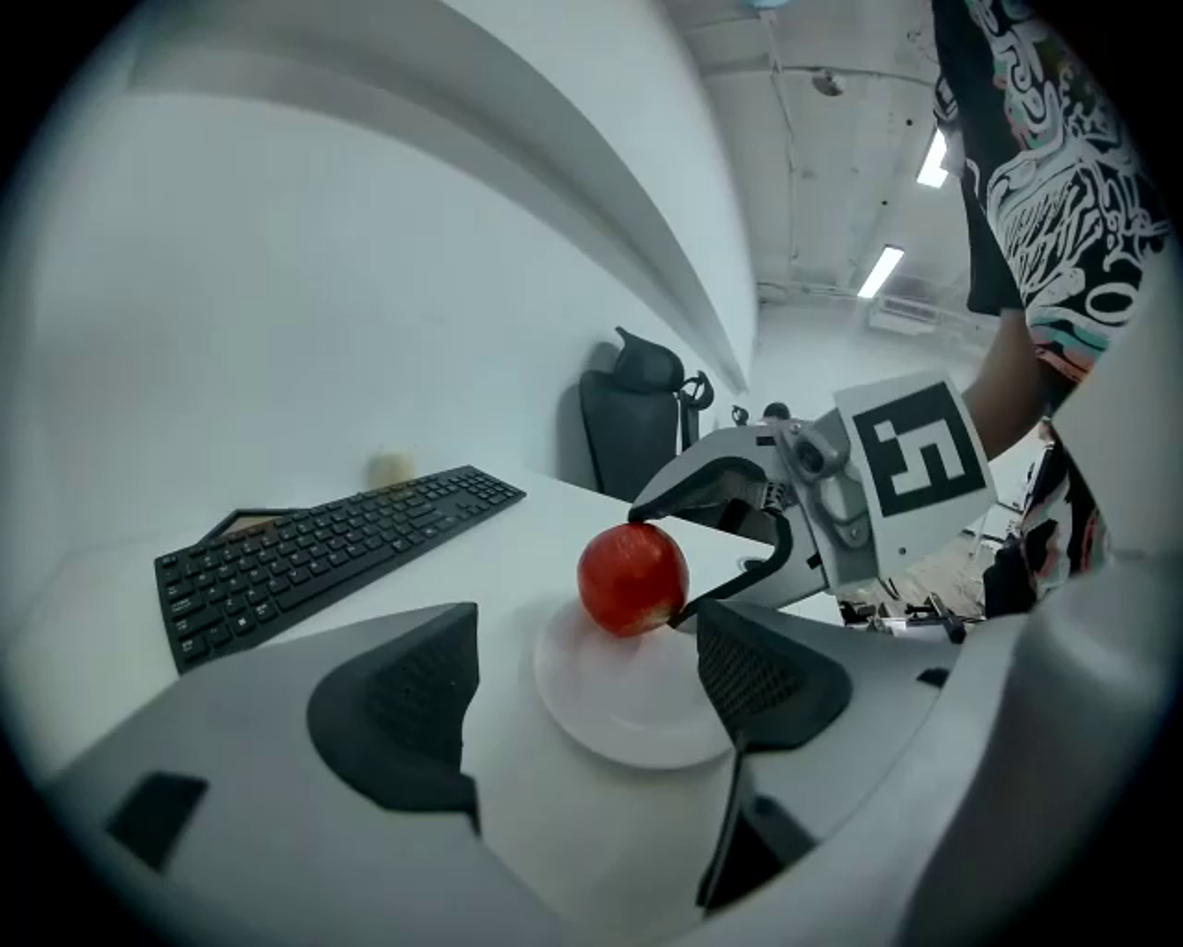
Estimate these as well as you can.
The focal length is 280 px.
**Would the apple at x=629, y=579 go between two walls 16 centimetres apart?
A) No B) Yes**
B)

